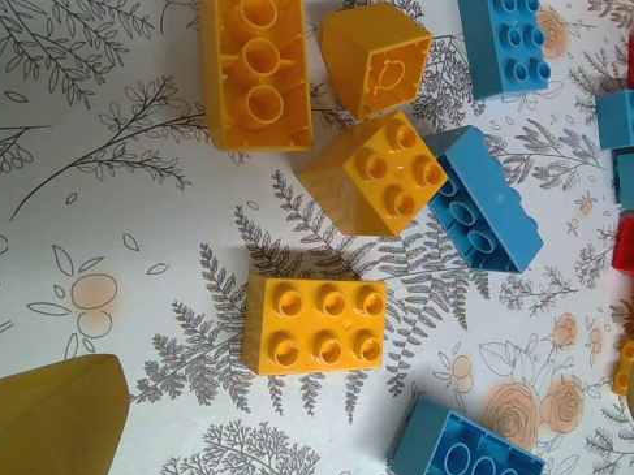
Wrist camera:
To set a sponge in the opposite half of the image from the blue brick at pixel <497, 4>, should the robot put it in the right or left half? Return JSON. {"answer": "left"}
To narrow the gap between the blue brick at pixel <497, 4> and the blue lego at pixel <633, 116> by nudging only the blue lego at pixel <633, 116>, which side of the blue lego at pixel <633, 116> do you touch, left or right, in the camera's view? Return JSON. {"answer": "right"}
If the photo is rotated 90 degrees clockwise, which ends up farther left: the blue brick at pixel <497, 4> or the blue lego at pixel <633, 116>? Return JSON. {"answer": "the blue lego"}
